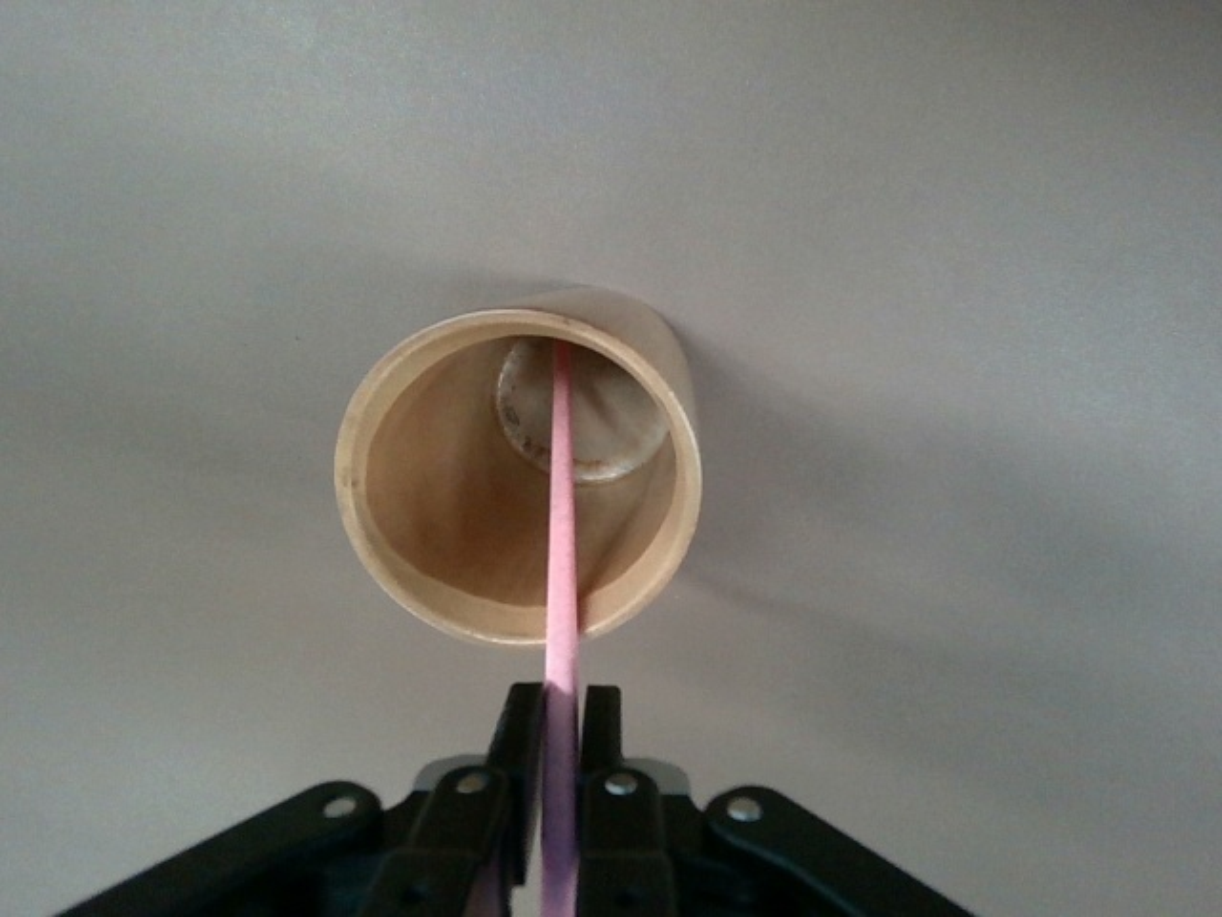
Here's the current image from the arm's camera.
1. Could you tell me the width of the tan cup?
3.2 in
2. Depth to the tan cup, please.
8.8 in
